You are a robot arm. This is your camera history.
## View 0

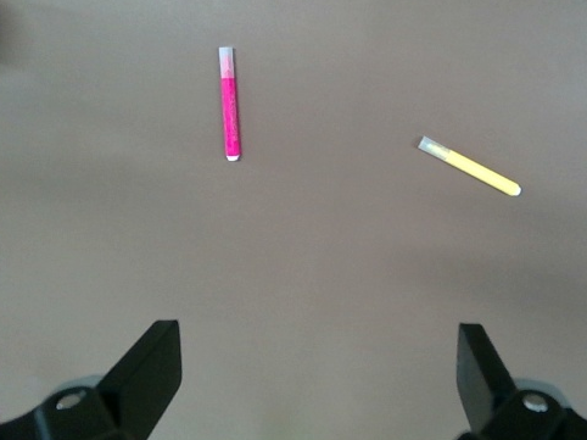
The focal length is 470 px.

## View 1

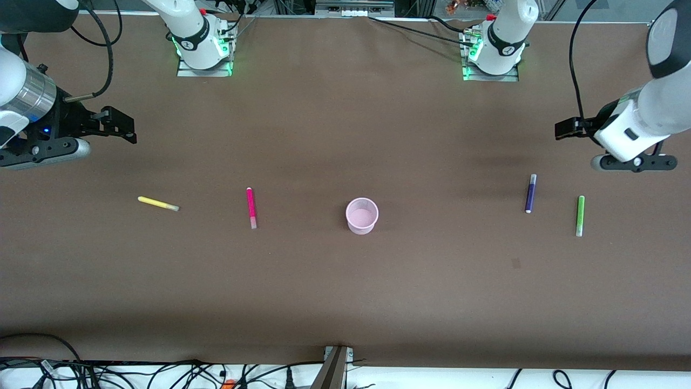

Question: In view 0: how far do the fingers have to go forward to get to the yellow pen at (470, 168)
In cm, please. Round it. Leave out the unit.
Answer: 39

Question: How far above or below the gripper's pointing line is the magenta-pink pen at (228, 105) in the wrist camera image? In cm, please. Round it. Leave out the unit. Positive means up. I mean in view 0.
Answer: +8

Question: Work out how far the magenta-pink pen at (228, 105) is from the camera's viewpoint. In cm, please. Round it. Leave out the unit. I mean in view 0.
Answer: 55

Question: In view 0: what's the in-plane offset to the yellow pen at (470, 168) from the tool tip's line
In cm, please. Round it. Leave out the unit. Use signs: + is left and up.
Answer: [-15, +1]

